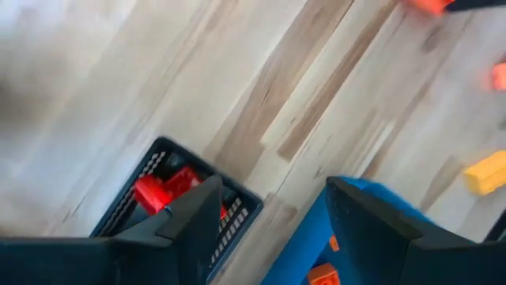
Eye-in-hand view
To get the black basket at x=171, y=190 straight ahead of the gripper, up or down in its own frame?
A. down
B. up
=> A. down
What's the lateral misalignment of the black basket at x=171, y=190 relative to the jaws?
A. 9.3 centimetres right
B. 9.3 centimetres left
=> B. 9.3 centimetres left
